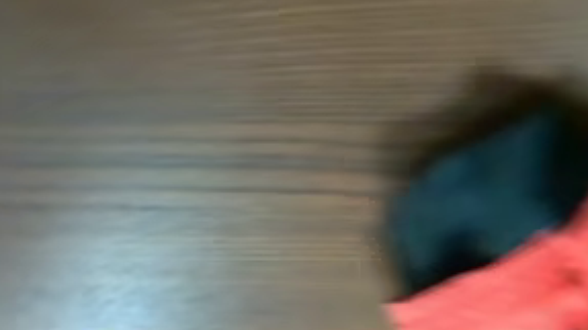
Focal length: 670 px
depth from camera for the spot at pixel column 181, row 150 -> 0.256 meters from the camera.
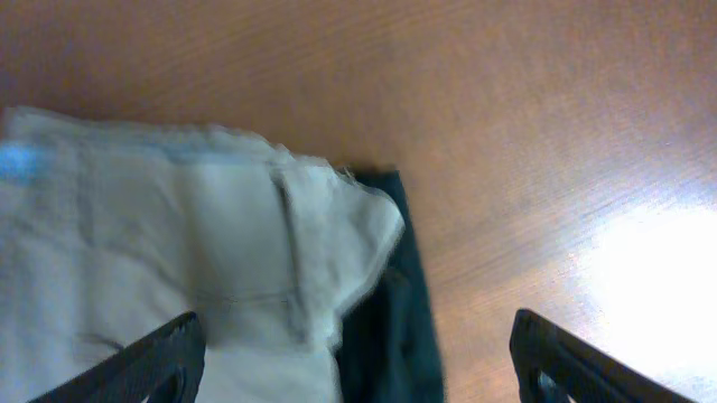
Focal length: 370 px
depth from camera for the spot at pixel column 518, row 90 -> 0.237 meters from the camera.
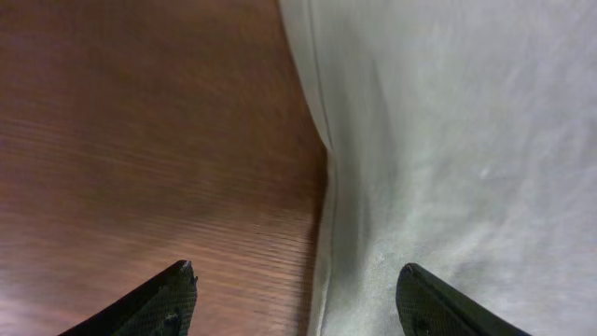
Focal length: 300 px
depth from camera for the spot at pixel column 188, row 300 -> 0.091 meters from the camera.
